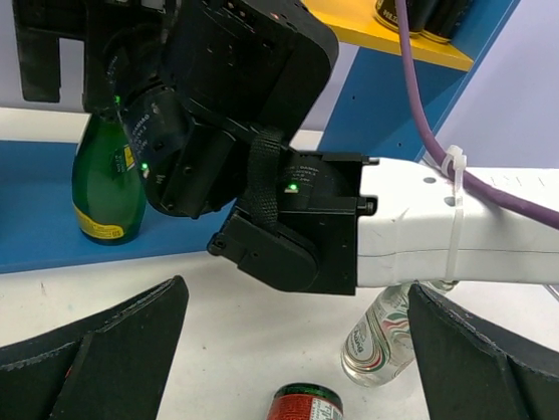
Q: Give a pixel on the dark green bottle, and its distance along the optical axis in centimetres.
A: (106, 182), 36 centimetres
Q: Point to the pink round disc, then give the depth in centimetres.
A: no pink round disc in view
